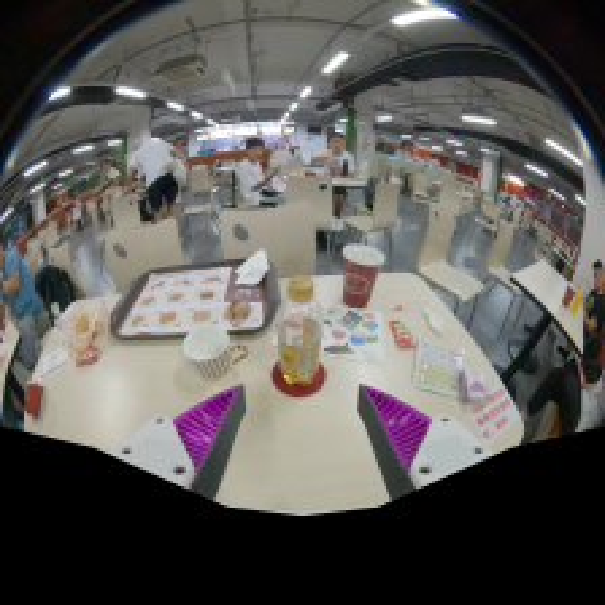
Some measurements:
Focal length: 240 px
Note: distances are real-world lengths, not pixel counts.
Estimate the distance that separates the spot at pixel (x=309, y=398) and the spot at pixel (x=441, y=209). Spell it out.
One hundred forty-one centimetres.
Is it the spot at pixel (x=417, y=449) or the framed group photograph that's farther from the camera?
No framed group photograph in view.
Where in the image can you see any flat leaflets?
(x=355, y=333)
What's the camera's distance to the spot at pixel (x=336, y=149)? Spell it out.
Two hundred twenty-five centimetres.
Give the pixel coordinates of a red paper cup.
(x=363, y=274)
